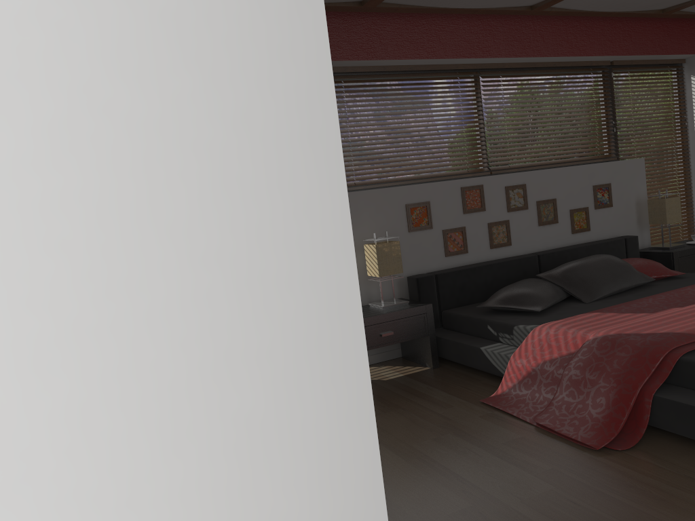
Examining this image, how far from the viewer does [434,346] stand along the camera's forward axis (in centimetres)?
388

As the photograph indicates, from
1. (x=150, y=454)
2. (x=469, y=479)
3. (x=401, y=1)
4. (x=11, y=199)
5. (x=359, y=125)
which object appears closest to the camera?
(x=11, y=199)

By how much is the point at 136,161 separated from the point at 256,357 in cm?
16

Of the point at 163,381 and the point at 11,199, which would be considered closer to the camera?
the point at 11,199

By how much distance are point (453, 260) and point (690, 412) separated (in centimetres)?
226

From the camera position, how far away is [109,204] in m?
0.39

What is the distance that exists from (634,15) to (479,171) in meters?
1.83

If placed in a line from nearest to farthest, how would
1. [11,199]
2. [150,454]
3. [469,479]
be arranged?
[11,199] → [150,454] → [469,479]

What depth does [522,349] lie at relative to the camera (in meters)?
3.24

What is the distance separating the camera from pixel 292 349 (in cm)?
45

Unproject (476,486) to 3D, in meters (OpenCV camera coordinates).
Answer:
(0.49, 0.86, 2.30)

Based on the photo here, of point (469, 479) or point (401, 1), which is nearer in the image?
point (469, 479)

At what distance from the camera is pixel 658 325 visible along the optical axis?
9.50 ft

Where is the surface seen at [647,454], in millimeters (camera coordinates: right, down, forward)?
(1186, 767, 2383)

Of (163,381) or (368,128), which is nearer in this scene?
(163,381)

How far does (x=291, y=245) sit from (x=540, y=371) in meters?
2.84

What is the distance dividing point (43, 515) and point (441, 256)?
4.13 meters

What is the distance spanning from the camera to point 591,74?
5314mm

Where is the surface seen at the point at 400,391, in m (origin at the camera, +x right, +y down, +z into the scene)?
(0.31, 0.77, 3.53)

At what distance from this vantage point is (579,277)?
3.97 meters

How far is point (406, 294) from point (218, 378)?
391 cm

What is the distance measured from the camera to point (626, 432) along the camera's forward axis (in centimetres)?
252

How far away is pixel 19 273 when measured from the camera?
1.22ft
